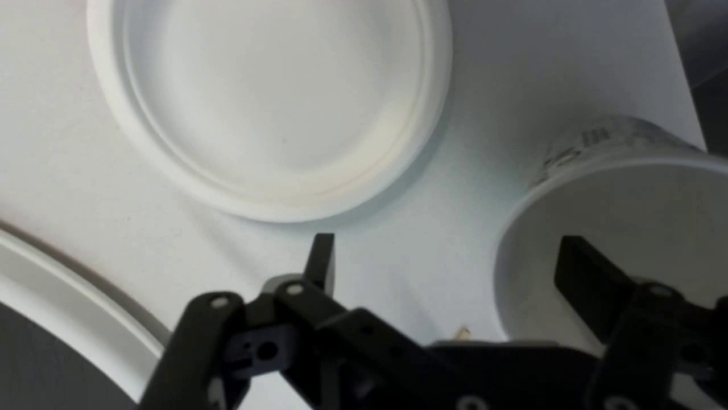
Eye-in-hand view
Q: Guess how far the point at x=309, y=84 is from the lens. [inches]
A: Approx. 7.8 inches
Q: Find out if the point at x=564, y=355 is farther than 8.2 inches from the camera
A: No
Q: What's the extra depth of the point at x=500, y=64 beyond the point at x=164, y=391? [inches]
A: Approx. 4.9 inches
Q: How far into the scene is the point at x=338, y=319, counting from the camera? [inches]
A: Approx. 3.7 inches
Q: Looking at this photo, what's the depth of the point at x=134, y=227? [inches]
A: Approx. 8.4 inches
